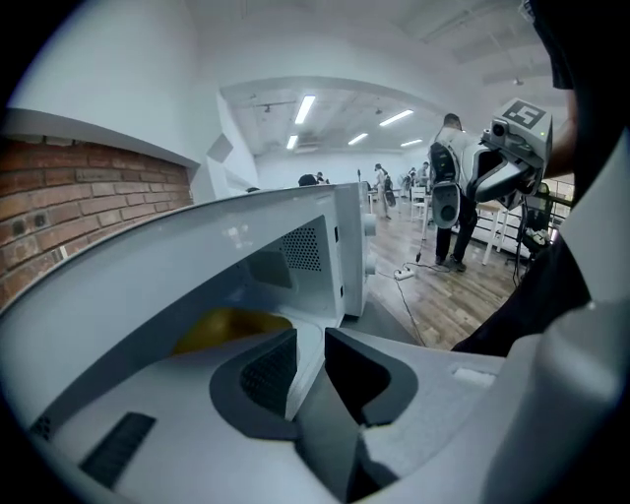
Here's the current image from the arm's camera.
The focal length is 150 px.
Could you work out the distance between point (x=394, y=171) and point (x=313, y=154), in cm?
About 265.5 centimetres.

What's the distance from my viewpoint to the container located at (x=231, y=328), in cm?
The camera is 20.2 centimetres from the container located at (x=231, y=328).

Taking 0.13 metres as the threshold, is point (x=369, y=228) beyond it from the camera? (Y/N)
Y

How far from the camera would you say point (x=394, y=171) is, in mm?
The depth is 4126 millimetres.

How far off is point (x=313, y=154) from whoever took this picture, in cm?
Looks like 411.3 centimetres.

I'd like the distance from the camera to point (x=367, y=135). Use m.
Maybe 3.857 metres.

